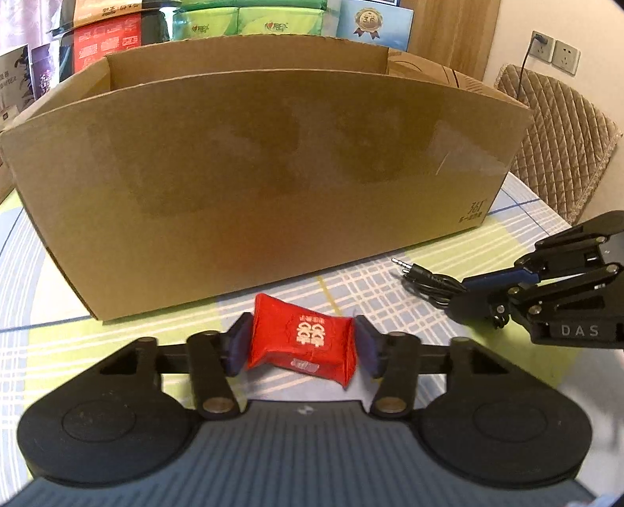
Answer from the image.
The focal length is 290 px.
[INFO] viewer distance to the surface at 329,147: 5.1 inches
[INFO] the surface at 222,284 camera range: 6.6 inches
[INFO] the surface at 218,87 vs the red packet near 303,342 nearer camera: The surface at 218,87
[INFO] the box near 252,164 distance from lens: 4.7 inches
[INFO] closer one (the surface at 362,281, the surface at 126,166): The surface at 126,166
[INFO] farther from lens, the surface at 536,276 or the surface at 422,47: The surface at 422,47
